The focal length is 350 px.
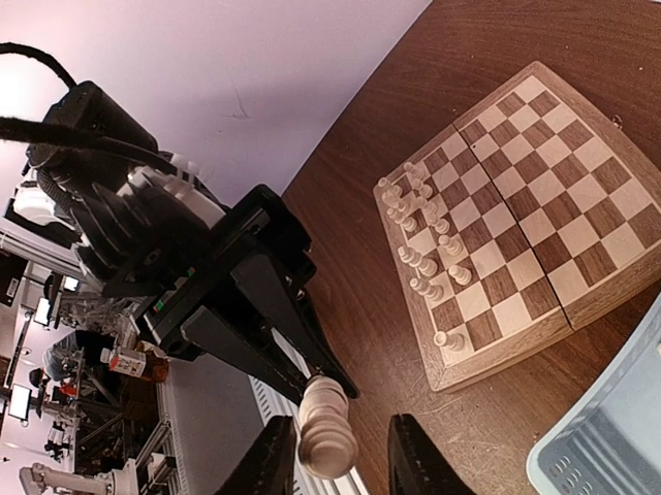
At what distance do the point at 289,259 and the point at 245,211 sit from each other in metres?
0.042

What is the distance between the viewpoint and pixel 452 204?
371mm

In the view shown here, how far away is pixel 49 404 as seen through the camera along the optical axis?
85.55 inches

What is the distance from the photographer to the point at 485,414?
279 millimetres

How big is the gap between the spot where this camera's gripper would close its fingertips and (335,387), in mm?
40

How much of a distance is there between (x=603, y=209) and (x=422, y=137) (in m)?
0.291

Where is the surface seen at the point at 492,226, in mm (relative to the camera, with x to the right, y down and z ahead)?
(155, -18, 324)

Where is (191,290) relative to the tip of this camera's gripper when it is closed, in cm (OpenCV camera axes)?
(-6.9, -3.3, 6.2)

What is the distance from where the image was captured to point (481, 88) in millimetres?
429

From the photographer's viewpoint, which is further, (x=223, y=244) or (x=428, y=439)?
(x=223, y=244)

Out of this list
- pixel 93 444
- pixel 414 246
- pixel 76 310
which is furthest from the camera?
pixel 93 444

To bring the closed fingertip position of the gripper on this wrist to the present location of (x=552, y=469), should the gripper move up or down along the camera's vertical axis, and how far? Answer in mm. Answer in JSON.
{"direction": "down", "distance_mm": 94}

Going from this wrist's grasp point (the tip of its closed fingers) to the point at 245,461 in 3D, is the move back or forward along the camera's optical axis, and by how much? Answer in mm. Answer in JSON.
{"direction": "back", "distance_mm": 25}

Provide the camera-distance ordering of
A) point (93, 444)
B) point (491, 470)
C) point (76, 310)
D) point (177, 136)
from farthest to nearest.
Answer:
1. point (93, 444)
2. point (76, 310)
3. point (177, 136)
4. point (491, 470)

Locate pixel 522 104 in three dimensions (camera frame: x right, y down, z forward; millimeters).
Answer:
(214, -161, 342)

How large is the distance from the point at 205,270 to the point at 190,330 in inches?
1.14

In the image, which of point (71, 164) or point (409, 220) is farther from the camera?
point (409, 220)

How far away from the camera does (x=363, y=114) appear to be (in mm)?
622

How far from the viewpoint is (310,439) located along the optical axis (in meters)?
0.092

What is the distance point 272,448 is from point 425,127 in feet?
1.615

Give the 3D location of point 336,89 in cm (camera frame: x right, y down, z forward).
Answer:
(0.1, -33.4, 70.3)

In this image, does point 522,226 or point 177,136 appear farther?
point 177,136

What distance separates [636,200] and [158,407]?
3.631ft

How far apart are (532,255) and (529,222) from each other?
0.034 m

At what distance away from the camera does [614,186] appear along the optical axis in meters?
0.239

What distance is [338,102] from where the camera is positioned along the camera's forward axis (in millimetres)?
722

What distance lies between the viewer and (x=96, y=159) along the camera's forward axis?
148mm
